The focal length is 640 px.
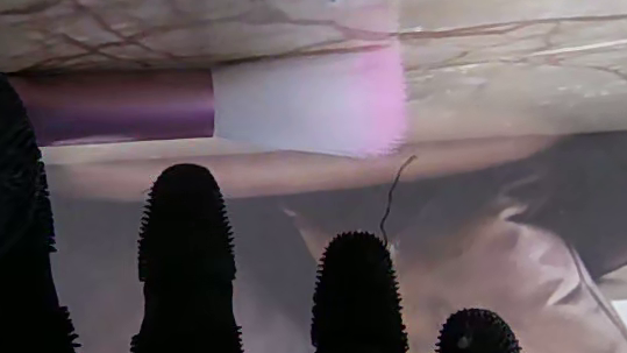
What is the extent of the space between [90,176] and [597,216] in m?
0.378

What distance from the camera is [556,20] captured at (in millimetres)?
95

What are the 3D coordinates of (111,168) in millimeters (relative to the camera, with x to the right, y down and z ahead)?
(-158, -6, 477)

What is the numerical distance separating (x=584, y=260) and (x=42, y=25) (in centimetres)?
48.3

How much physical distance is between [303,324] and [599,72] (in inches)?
13.68

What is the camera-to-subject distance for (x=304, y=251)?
1.569 feet

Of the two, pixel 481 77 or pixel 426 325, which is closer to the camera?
pixel 481 77

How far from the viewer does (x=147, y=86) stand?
105mm

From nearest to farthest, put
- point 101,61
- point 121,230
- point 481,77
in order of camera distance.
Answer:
1. point 101,61
2. point 481,77
3. point 121,230

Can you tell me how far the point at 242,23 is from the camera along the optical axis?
0.261ft

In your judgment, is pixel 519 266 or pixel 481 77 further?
pixel 519 266

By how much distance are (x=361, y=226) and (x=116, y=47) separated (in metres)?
0.407

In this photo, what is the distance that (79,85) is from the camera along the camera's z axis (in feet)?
0.336

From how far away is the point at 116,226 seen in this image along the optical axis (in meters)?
0.470

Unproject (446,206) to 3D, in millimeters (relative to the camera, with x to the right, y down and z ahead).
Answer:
(95, 23, 491)

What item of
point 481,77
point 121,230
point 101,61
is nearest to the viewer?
point 101,61

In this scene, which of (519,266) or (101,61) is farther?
(519,266)

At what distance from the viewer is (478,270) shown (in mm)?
485

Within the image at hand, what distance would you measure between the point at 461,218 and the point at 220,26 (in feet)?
1.415

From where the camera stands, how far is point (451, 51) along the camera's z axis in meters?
0.114

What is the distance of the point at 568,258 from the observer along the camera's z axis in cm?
49.2

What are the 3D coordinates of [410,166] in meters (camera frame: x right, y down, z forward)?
(0.069, -0.008, 0.494)

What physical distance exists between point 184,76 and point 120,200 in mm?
391
